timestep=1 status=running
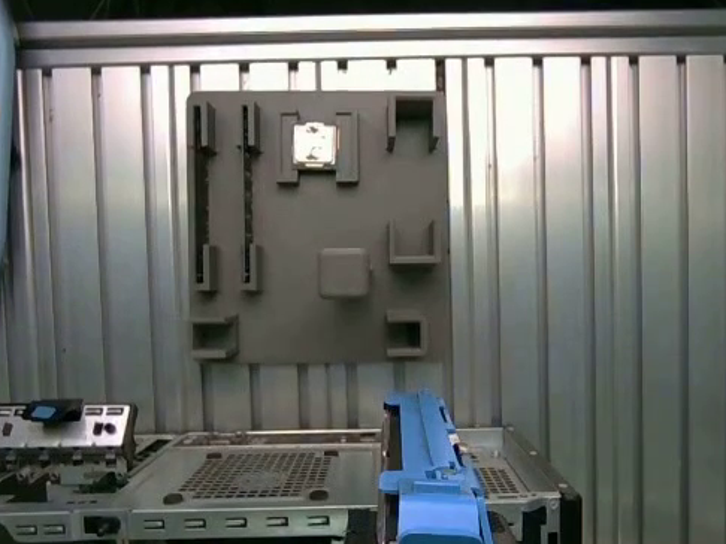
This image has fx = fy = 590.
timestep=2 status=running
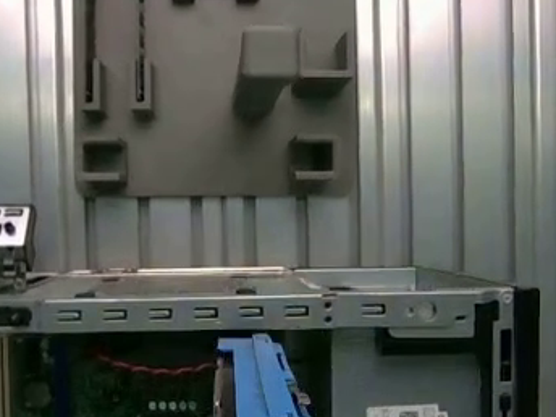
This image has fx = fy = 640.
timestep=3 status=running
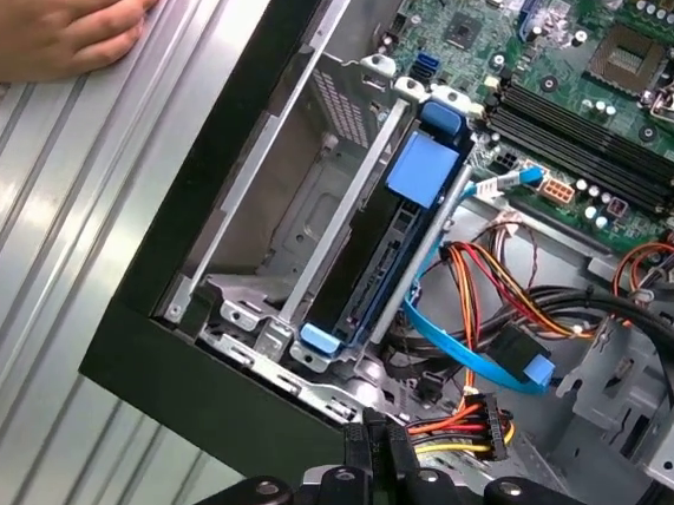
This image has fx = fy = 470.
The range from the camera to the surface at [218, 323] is 7.9 inches.
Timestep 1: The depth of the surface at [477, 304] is 19.0 inches.
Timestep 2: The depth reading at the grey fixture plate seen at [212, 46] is 18.7 inches.
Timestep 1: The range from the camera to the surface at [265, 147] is 18.9 inches.
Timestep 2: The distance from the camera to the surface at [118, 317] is 11.9 inches.
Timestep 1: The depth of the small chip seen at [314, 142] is 18.5 inches.
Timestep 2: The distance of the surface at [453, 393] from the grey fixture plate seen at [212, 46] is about 11.5 inches.
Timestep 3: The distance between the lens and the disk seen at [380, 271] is 7.9 inches.
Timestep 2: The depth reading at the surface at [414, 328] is 12.5 inches.
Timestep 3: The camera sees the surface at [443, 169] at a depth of 7.6 inches.
